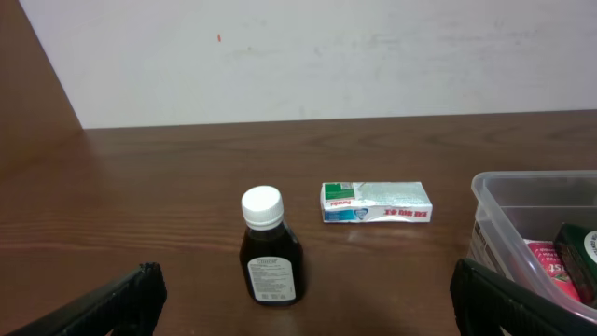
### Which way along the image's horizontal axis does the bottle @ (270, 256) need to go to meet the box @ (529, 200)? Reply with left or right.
right

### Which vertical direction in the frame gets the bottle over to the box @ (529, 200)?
up

